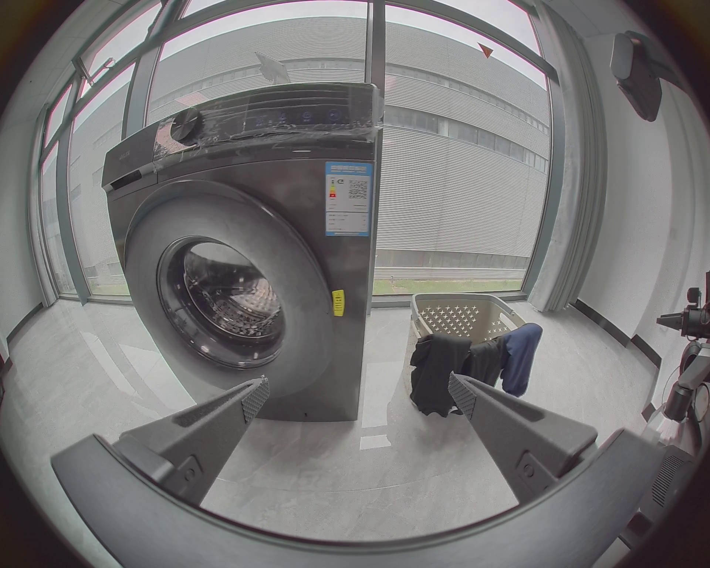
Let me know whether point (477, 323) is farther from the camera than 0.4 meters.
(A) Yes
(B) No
A
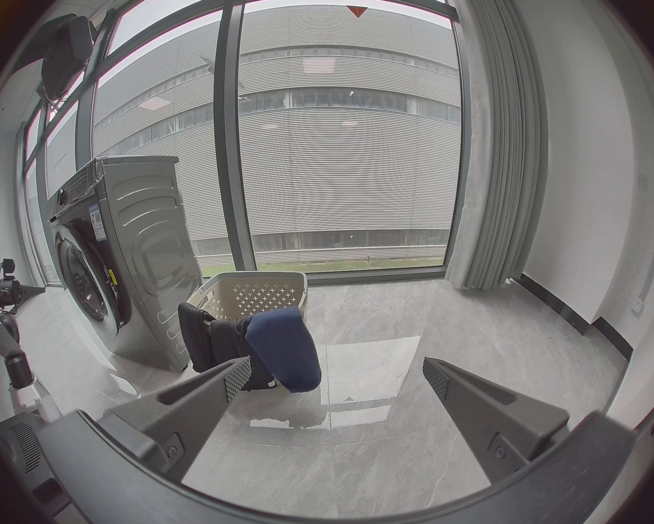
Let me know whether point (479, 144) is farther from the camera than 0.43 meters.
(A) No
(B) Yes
B
